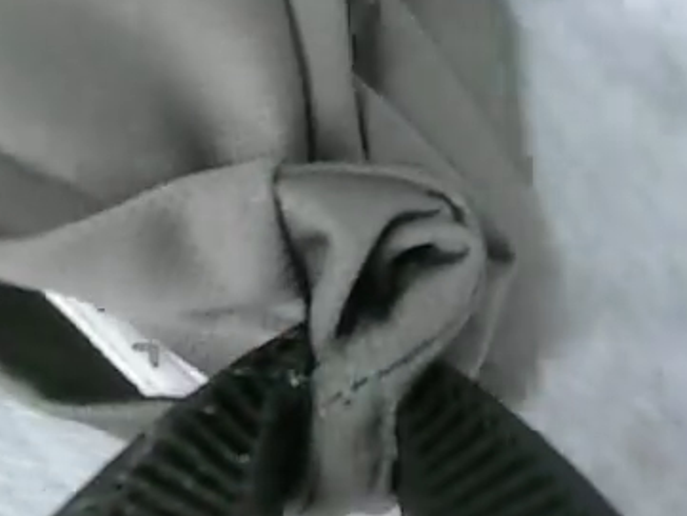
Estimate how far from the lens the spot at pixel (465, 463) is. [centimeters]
10.4cm

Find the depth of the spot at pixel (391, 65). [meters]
0.146m

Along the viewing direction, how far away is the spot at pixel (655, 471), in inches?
7.9in

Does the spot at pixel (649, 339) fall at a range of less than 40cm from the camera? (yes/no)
yes

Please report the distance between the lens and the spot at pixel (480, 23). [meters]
0.143m

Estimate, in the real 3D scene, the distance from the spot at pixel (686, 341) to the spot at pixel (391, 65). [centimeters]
8.8cm

